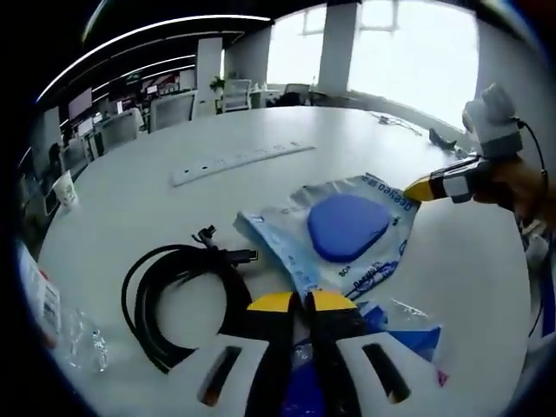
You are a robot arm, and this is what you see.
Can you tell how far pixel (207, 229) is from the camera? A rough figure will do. The depth at pixel (207, 229) is 15cm.
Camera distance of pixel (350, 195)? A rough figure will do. The camera is separated from pixel (350, 195) by 22cm.
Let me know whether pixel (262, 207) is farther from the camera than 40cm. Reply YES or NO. NO
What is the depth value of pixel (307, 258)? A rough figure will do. Measured from the camera, pixel (307, 258) is 15cm away.
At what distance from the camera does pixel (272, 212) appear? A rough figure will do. Pixel (272, 212) lies at roughly 18cm from the camera.
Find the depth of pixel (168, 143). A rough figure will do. From the viewpoint of this photo, pixel (168, 143) is 40cm away.
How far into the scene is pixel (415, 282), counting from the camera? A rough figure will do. The depth at pixel (415, 282) is 14cm.
